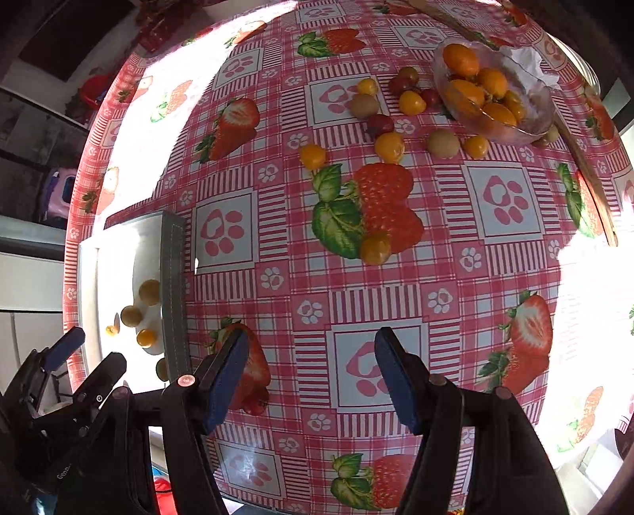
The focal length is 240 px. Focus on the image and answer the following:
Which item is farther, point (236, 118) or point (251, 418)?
point (236, 118)

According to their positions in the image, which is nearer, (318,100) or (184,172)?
(318,100)

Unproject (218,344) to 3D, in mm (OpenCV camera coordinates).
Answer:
(-83, 66, 200)

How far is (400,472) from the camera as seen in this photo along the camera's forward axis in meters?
0.149

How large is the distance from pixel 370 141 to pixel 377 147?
0.069 ft

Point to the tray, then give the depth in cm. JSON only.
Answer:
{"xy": [172, 277], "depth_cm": 19.6}

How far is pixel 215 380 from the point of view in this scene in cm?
7.4

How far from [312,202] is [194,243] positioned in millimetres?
120

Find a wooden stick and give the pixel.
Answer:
[586,174]

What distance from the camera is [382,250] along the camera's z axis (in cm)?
15.6

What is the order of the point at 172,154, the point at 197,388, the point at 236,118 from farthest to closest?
the point at 172,154
the point at 236,118
the point at 197,388

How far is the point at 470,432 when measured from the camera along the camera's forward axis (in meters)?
0.139

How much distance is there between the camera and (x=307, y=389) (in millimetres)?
177

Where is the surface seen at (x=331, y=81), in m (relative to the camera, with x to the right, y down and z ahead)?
(0.022, -0.198, 0.198)

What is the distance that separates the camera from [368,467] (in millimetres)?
157

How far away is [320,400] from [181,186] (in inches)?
9.90

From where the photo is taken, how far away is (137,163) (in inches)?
10.33

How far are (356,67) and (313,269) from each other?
0.738 ft

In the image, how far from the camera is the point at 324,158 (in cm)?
18.0
